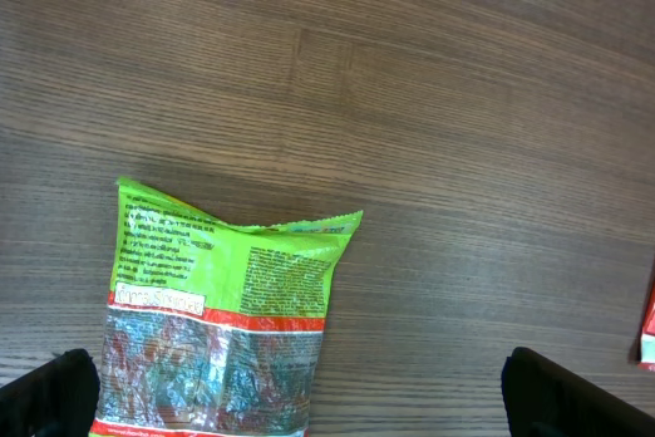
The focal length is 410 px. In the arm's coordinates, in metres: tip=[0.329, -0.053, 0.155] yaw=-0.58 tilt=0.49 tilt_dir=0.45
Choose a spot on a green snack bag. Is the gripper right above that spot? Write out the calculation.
Green snack bag: at (218, 289)
Spot straight below the gripper: (234, 278)
Gap right in the picture ≈ -0.009 m
Gap up in the picture ≈ -0.007 m
Picture right, in the arm's axes = (cos(yaw), sin(yaw)) = (cos(-0.58), sin(-0.58)) = (0.836, -0.548)
Picture up, in the arm's axes = (-sin(yaw), cos(yaw)) = (0.548, 0.836)
Move = gap right × picture right + gap up × picture up = -0.009 × (0.836, -0.548) + (-0.007) × (0.548, 0.836) = (-0.011, -0.001) m
Goal = tip + move = (0.329, -0.053) + (-0.011, -0.001) = (0.318, -0.054) m
Length of the move = √((-0.011)² + (-0.001)²) = 0.011 m
Lined up (within 0.02 m)? 0.011 < 0.02, so yes
